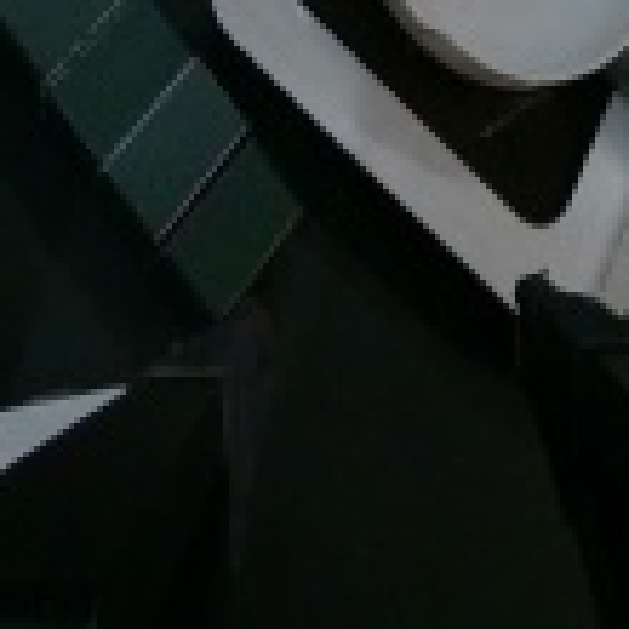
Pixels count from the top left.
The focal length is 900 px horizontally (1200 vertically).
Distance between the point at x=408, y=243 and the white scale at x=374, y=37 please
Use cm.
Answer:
Around 6 cm
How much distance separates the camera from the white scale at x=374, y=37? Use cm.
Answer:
Around 27 cm
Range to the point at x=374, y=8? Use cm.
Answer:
Around 27 cm
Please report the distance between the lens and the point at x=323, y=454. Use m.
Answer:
Around 0.29 m
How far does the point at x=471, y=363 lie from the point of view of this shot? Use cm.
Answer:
Around 30 cm
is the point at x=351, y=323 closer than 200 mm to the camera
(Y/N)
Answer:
N
